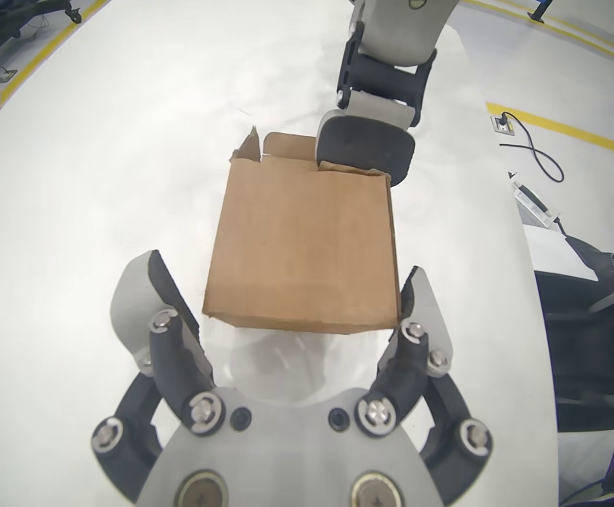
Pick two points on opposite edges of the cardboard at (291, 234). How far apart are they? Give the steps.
Actual size ≈ 8.2 cm
Edges: (219, 223), (395, 250)
Apparent size = √((395 - 219)² + (250 - 223)²) = 178 px
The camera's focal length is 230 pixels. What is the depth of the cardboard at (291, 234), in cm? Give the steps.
Depth = focal length × actual size / apparent size = 230 × 8.2 / 178 = 10.6 cm
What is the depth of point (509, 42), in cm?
152.5
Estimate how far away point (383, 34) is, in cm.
10.8
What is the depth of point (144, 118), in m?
0.233
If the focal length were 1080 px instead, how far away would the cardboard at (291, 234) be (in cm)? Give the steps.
Depth = focal length × actual size / apparent size = 1080 × 8.2 / 178 = 49.8 cm
